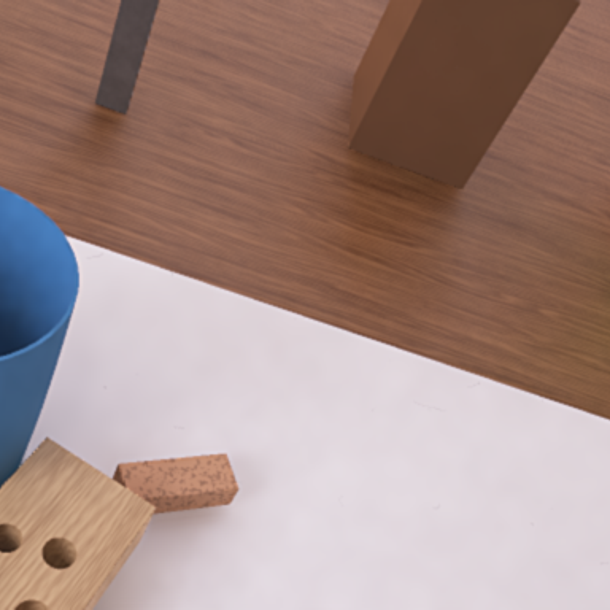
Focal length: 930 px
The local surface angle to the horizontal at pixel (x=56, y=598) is 0 degrees.
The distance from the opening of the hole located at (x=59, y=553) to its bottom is 20 mm.
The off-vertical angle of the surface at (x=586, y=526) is 90 degrees.
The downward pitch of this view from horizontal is 41 degrees.
